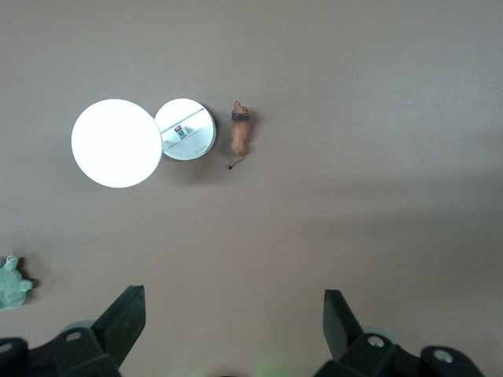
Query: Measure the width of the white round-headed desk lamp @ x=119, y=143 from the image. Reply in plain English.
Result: The white round-headed desk lamp @ x=119, y=143 measures 0.094 m across.
